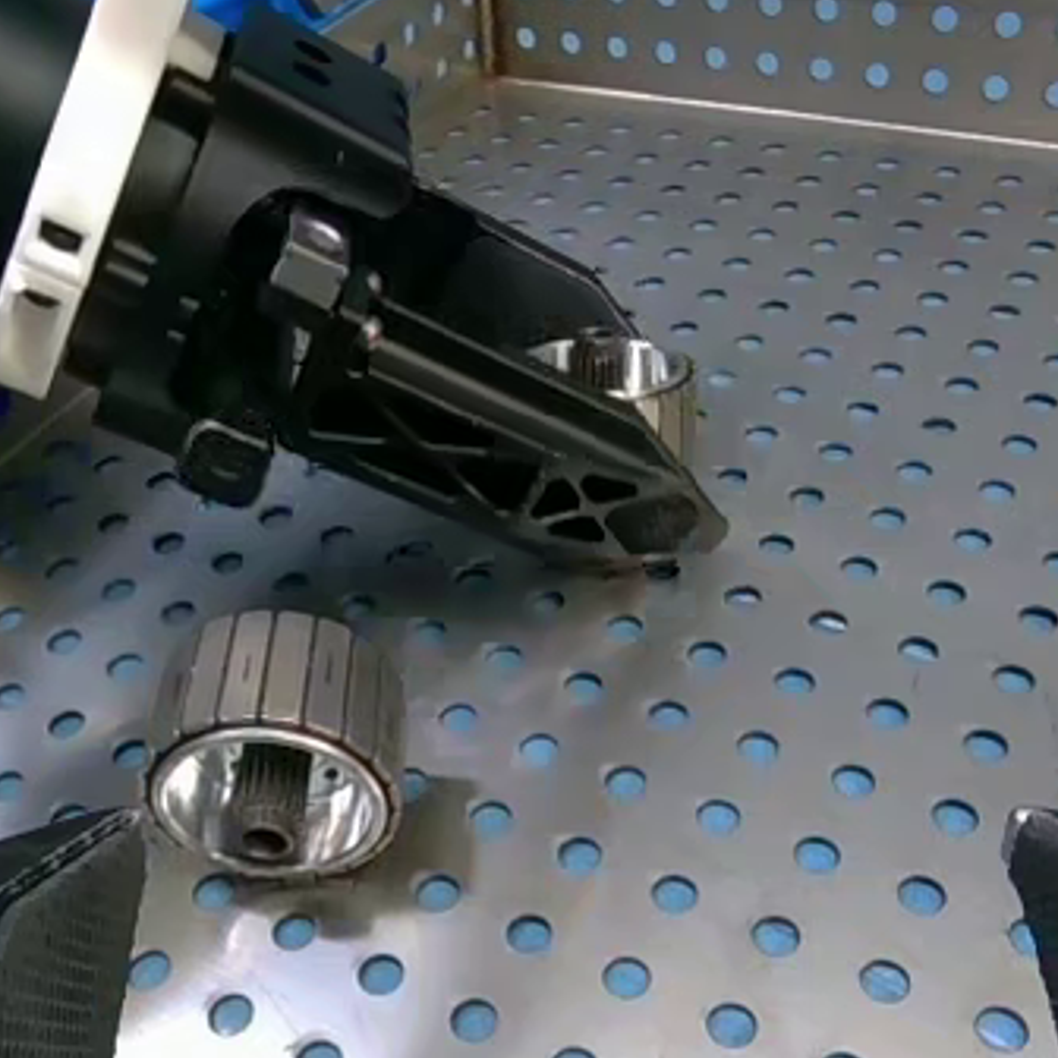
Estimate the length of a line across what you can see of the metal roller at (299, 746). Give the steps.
True size ≈ 3.3 cm
Edge pixels: (154, 739), (402, 751)
Size in pixels = √((402 - 154)² + (751 - 739)²) = 248 px
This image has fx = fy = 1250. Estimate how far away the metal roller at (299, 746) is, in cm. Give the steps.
Depth = focal length × true size / size in pixels = 1250 × 3.3 / 248 = 16.6 cm
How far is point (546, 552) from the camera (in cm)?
21.6
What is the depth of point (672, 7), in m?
0.341
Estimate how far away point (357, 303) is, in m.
0.172
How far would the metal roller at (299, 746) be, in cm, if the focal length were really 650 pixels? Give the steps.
Depth = focal length × true size / size in pixels = 650 × 3.3 / 248 = 8.6 cm
